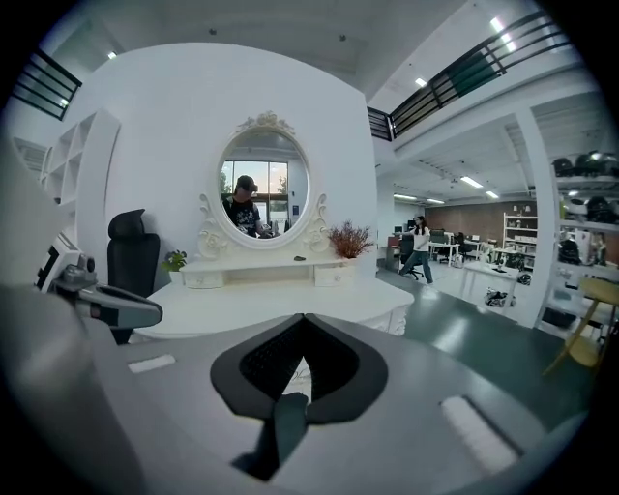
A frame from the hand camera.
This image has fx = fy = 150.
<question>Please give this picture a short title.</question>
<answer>White Dressing Table Beside an Open Workspace.</answer>
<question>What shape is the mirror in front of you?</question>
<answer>The mirror is oval.</answer>
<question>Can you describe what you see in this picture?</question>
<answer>A wide-angle view past black gripper jaws shows a white dressing table with an ornate mirror reflecting a person in a cap, a black office chair to the left, and an open workspace with desks, shelves and someone walking on the right.</answer>
<question>Report the depth difference of the spot at pixel (233, 133) with respect to the table at (281, 298). Report lengths in inches. Return JSON.</question>
<answer>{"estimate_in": 3.2}</answer>
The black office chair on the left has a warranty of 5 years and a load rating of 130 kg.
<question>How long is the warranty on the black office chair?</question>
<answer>The black office chair has a warranty of 5 years.</answer>
<question>How far from the table at (281, 298) is the spot at pixel (276, 120)? Report lengths in inches. Return JSON.</question>
<answer>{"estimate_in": 32.3}</answer>
